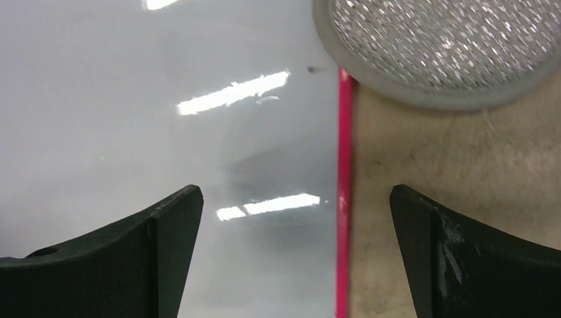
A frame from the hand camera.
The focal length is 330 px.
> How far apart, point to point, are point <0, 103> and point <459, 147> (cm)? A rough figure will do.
Just about 26cm.
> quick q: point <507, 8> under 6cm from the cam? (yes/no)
No
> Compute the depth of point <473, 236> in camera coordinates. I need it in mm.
Point <473, 236> sits about 84mm away.
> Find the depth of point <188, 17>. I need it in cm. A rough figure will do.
Approximately 15cm.
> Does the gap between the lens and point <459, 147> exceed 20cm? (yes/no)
No
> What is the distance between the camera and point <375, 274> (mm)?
165mm.
